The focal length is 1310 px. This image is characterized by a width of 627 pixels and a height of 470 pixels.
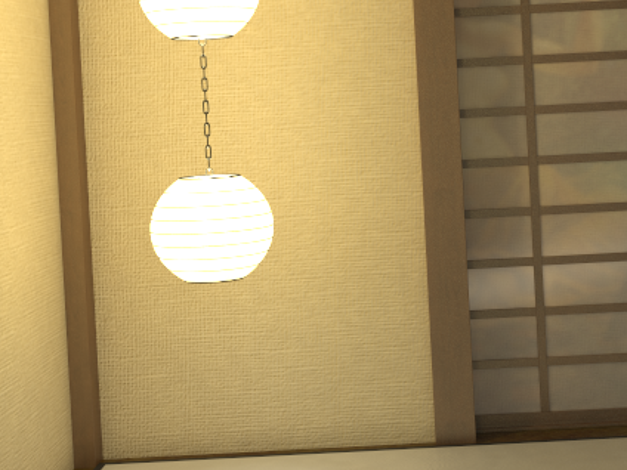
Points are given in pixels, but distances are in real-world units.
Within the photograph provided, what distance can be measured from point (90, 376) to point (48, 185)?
0.68 metres

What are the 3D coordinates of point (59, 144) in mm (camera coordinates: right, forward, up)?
(-857, 4530, 312)

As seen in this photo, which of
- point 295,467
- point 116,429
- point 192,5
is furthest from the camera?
point 116,429

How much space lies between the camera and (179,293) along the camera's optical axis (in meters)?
4.65

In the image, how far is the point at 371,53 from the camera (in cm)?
451

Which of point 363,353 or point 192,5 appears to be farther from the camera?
point 363,353

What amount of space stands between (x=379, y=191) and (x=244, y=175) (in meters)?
0.47

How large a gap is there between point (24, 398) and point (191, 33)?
1.23 metres

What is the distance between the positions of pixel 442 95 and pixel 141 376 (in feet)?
4.71

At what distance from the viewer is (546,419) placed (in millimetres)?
4714

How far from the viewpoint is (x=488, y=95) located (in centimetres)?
462

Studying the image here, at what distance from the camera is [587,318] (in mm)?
4674

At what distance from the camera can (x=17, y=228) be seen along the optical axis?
13.4 ft

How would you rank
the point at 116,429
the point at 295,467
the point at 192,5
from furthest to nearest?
the point at 116,429
the point at 295,467
the point at 192,5

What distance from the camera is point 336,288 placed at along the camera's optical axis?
4605 mm

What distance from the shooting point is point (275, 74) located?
179 inches

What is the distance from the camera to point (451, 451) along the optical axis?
446 centimetres

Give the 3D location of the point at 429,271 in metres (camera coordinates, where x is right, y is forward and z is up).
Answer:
(0.40, 4.52, -0.12)

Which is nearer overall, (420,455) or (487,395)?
(420,455)

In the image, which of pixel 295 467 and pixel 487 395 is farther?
pixel 487 395

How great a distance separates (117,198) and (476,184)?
1261 millimetres

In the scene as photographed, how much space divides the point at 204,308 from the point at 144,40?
3.13 ft

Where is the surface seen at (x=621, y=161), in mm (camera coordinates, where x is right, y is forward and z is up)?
(1099, 4606, 258)
